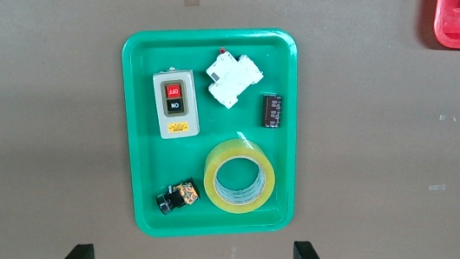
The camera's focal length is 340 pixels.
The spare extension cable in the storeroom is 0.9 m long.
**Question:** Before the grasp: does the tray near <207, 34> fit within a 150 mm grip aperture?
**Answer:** No.

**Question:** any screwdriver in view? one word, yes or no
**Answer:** No

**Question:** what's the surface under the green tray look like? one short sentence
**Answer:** It's a plain, flat greyish-brown surface.

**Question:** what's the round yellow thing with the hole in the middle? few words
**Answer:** a roll of tape

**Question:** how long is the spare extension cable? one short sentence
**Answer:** The spare extension cable is 0.9 m long.

